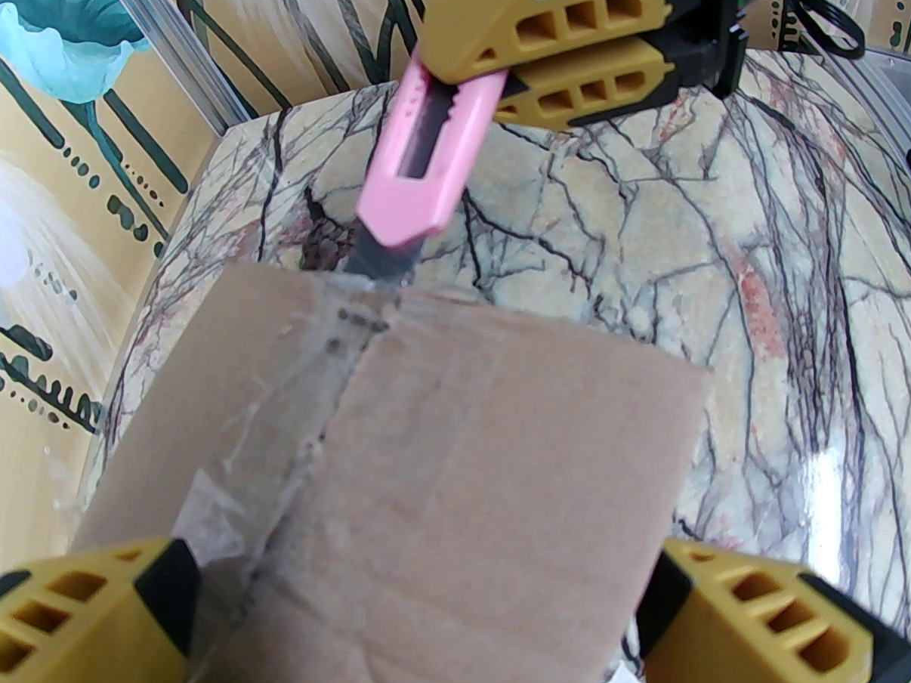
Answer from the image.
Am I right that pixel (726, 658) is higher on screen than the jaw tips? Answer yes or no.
No.
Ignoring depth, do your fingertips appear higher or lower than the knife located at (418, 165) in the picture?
Lower.
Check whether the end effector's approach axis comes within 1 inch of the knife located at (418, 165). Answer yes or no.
No.
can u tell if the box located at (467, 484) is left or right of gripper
Right.
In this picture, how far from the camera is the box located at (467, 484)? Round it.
3 inches.
